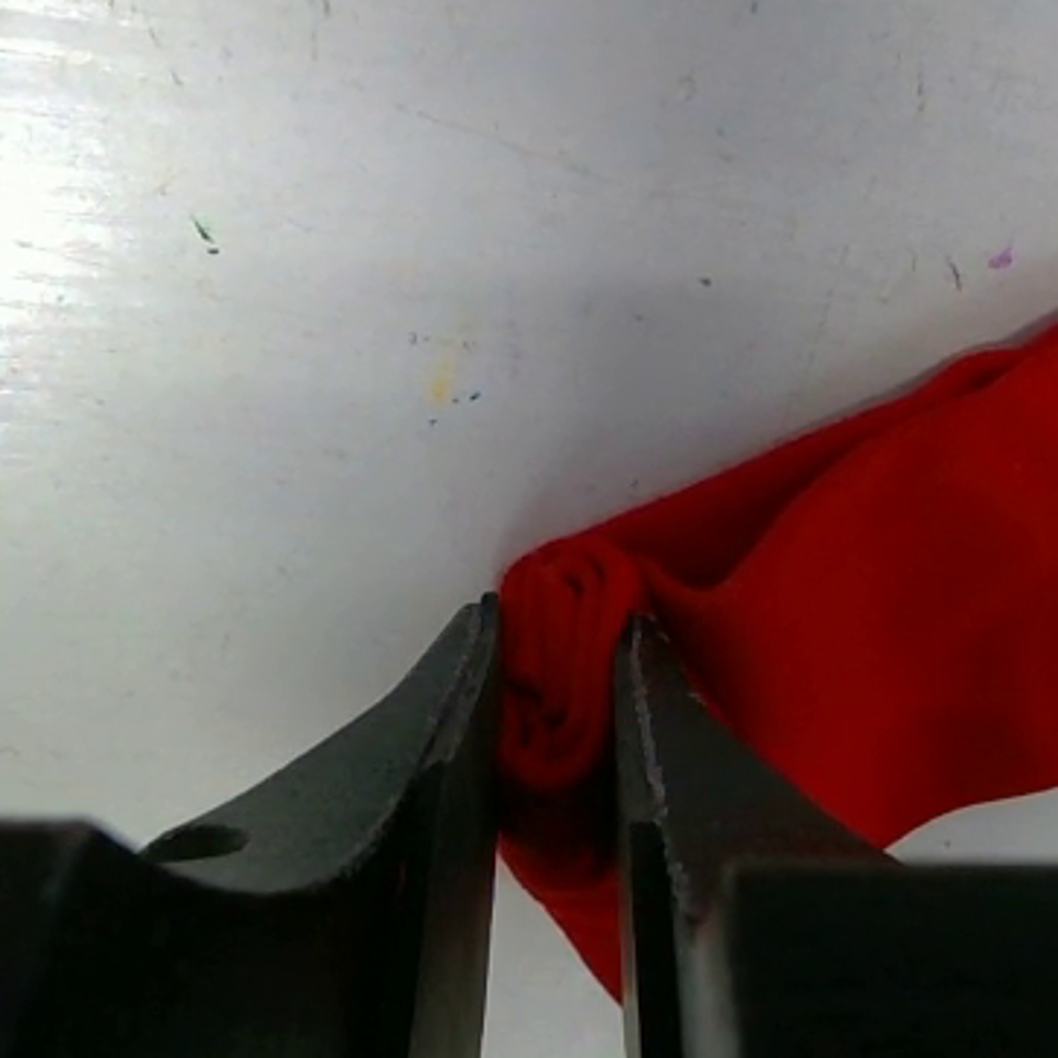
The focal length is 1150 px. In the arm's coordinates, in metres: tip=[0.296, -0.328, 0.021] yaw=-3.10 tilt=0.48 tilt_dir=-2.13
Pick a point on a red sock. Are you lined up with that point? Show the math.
Red sock: at (980, 593)
Spot straight below the gripper: (565, 635)
Gap right in the picture ≈ 0.063 m
Gap up in the picture ≈ -0.006 m (measured in the arm's xy plane; from this camera angle, the point appears above the landing spot)
Picture right, in the arm's axes = (cos(yaw), sin(yaw)) = (cos(-3.10), sin(-3.10)) = (-0.999, -0.042)
Picture up, in the arm's axes = (-sin(yaw), cos(yaw)) = (0.042, -0.999)
Move = gap right · picture right + gap up · picture up = 0.063 · (-0.999, -0.042) + (-0.006) · (0.042, -0.999) = (-0.063, 0.003) m
Target = tip + move = (0.296, -0.328) + (-0.063, 0.003) = (0.233, -0.325) m
Distance to move = √((-0.063)² + 0.003²) = 0.063 m
Lined up (within 0.02 m)? 0.063 ≥ 0.02, so no
